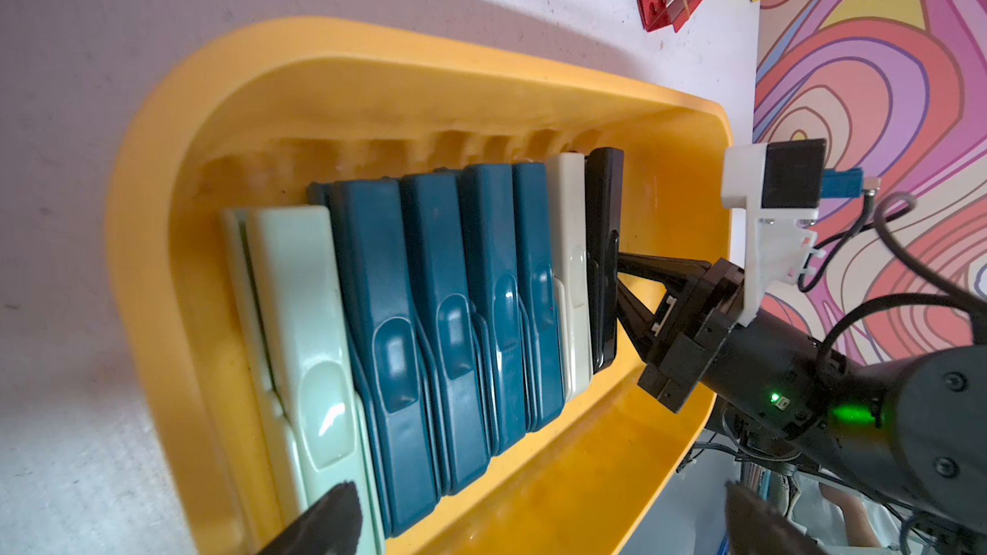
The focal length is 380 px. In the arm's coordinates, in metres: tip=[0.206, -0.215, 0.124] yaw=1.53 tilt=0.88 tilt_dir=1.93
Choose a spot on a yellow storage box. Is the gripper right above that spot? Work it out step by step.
Yellow storage box: pixel (305, 129)
Spot straight below the gripper: (388, 409)
Error right in the image: about -0.014 m
Error up in the image: about 0.097 m
Image right, in the arm's axes = (cos(yaw), sin(yaw)) = (cos(1.53), sin(1.53)) = (0.041, 0.999)
Image up, in the arm's axes = (-sin(yaw), cos(yaw)) = (-0.999, 0.041)
Move = error right * image right + error up * image up = -0.014 * (0.041, 0.999) + 0.097 * (-0.999, 0.041) = (-0.097, -0.010) m
New position = tip + move = (0.206, -0.215) + (-0.097, -0.010) = (0.109, -0.225) m
Distance to move = sqrt((-0.097)^2 + (-0.010)^2) = 0.098 m
Lined up (within 0.02 m)? 0.098 >= 0.02, so no
